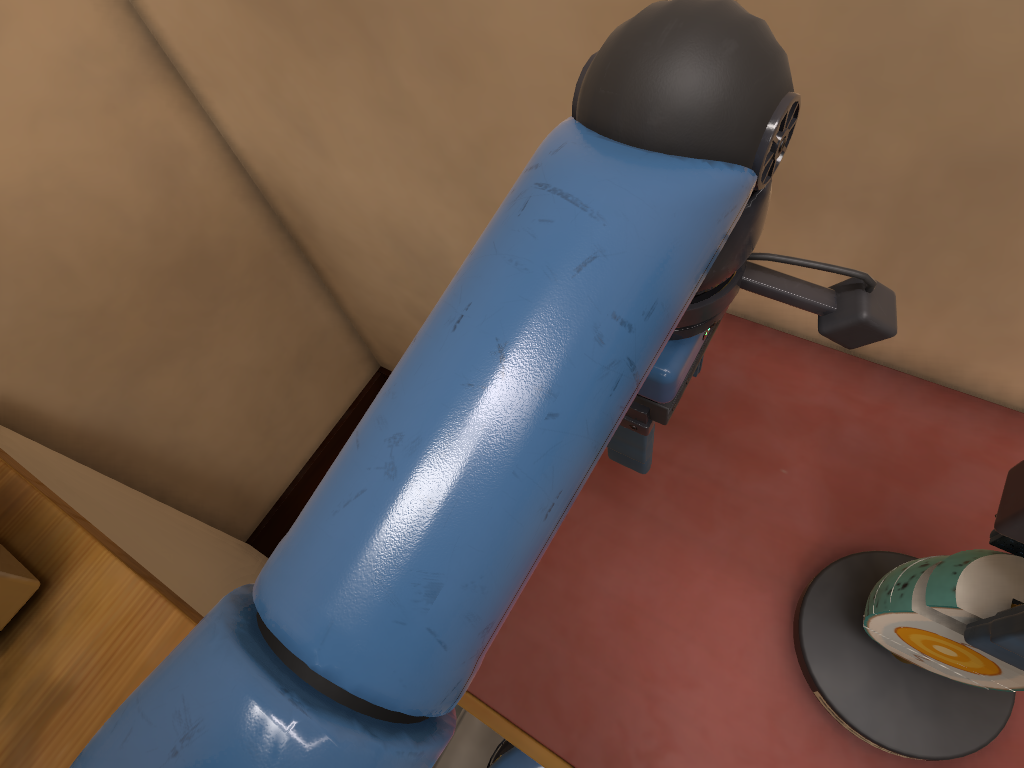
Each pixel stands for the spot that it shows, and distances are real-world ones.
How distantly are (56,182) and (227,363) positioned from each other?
39.9 centimetres

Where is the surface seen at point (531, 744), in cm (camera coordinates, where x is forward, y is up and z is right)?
(44.6, -27.2, 1.5)

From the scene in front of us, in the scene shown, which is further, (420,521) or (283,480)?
(283,480)

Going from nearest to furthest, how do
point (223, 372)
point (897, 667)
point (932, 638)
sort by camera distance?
point (932, 638) → point (897, 667) → point (223, 372)

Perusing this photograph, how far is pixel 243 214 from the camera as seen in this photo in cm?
98.4

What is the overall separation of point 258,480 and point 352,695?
3.981ft

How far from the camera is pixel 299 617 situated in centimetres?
15.7

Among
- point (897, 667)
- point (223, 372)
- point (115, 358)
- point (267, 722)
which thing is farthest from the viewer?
point (223, 372)

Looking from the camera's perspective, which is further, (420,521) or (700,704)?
(700,704)

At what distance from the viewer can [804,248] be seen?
49.1 centimetres

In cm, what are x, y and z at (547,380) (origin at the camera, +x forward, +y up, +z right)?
(16.6, 0.1, 1.0)

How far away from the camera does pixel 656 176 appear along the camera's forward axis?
177 millimetres

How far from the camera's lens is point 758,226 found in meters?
0.230

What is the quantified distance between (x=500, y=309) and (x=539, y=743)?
1.321 feet

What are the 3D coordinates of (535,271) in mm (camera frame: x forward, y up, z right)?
(171, 33, 7)

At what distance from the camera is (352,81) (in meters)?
0.629

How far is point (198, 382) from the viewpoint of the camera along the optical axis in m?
1.036

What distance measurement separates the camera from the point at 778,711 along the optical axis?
0.429 metres

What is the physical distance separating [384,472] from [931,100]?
394 millimetres

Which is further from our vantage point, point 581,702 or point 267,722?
point 581,702

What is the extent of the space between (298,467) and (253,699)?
4.220 ft

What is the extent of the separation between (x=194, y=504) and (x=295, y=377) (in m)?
0.308

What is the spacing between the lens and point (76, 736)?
1.338 feet
